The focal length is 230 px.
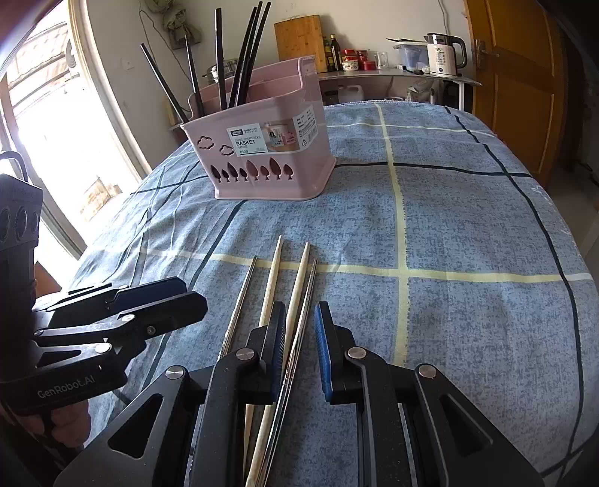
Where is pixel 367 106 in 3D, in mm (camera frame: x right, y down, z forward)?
(151, -316, 413)

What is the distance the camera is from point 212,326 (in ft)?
0.52

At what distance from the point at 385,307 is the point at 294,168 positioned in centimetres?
15.2

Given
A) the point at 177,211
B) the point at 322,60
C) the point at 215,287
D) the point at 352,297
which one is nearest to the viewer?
the point at 352,297

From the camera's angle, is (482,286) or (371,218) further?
(371,218)

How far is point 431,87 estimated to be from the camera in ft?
3.11

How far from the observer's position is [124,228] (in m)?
0.31

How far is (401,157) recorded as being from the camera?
0.25 metres

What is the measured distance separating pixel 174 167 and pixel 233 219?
32.1cm

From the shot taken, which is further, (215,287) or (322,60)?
(322,60)

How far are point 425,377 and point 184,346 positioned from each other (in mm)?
160

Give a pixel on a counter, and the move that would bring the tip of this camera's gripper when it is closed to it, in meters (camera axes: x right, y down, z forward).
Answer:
[393,73], offset (0.470, -0.913, 0.679)

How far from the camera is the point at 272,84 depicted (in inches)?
7.36

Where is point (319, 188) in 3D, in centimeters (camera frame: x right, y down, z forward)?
(2.3, -6.7, 23.6)

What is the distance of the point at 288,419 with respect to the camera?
104mm

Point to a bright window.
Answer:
[56,131]

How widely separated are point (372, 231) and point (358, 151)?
155 millimetres

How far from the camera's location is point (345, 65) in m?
1.02

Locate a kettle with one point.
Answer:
(445, 56)

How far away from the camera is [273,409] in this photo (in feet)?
0.36
